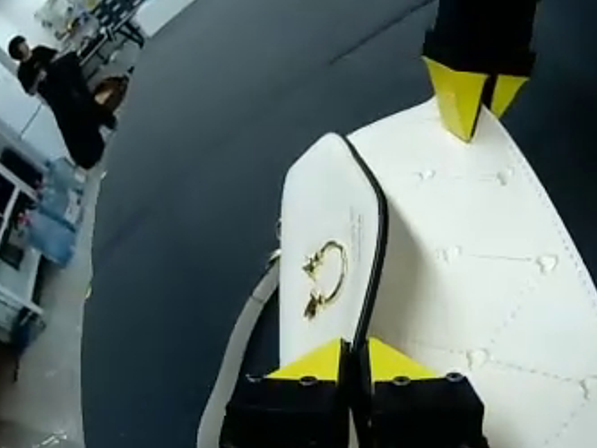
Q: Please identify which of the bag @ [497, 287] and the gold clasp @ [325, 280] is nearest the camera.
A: the bag
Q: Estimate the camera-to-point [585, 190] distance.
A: 172 millimeters
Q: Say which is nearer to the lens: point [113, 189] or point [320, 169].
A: point [320, 169]
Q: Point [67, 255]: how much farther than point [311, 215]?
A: 2584 millimeters
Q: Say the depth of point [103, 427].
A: 300 millimeters
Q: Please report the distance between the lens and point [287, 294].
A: 193 millimeters
